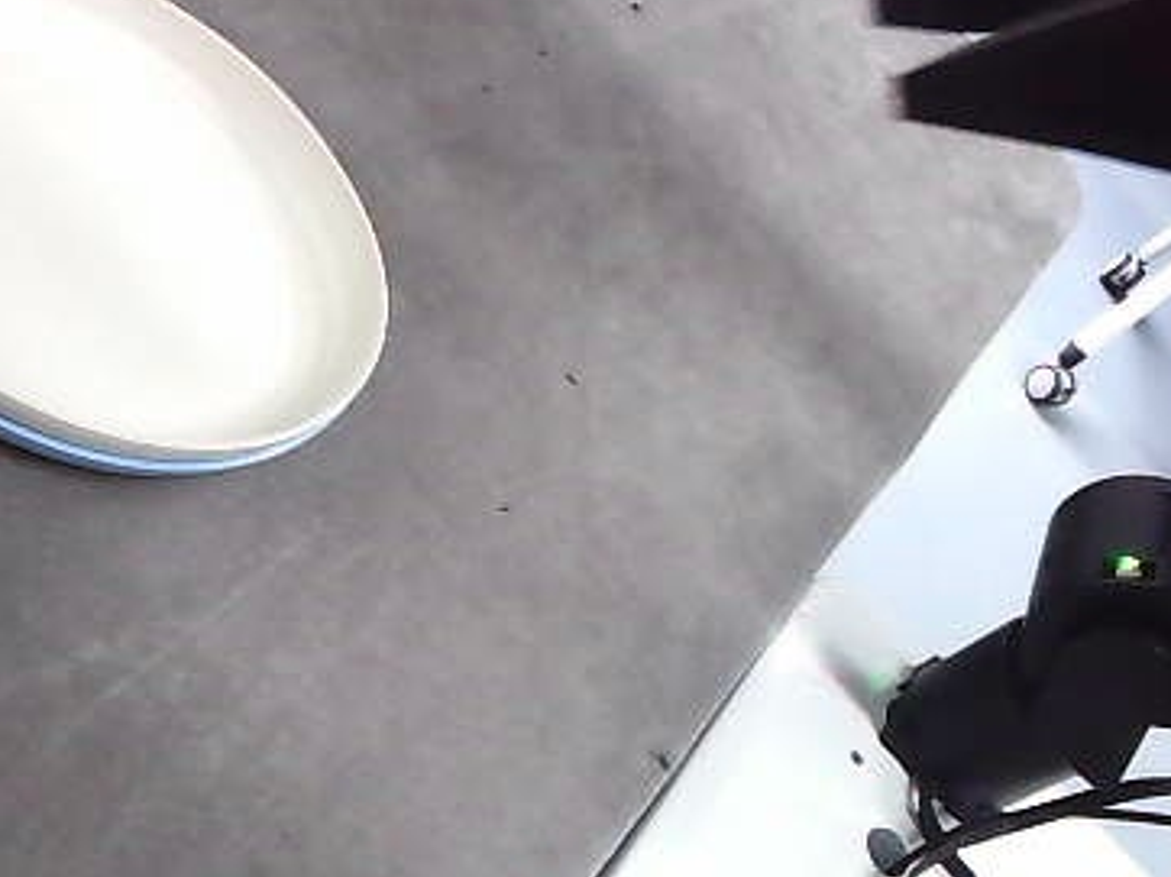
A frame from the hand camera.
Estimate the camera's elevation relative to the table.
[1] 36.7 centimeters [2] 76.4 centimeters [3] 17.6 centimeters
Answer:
1
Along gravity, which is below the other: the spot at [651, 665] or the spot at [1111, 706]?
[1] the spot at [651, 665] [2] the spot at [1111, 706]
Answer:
1
